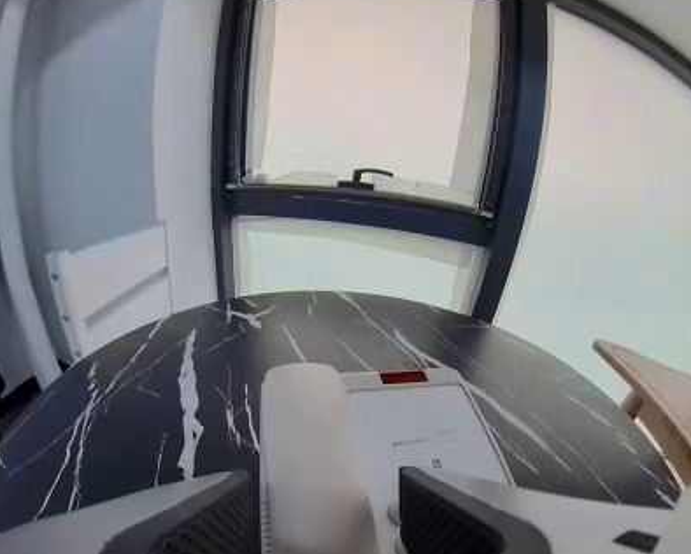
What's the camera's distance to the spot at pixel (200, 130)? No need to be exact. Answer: about 739 millimetres
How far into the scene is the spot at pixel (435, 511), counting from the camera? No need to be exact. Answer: about 57 millimetres
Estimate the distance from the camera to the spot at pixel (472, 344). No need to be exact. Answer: about 412 millimetres
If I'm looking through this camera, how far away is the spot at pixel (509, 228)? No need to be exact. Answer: about 718 millimetres
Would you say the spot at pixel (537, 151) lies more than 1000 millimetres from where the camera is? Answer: no
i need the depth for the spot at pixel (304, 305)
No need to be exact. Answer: about 490 millimetres
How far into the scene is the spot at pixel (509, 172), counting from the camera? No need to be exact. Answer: about 683 millimetres
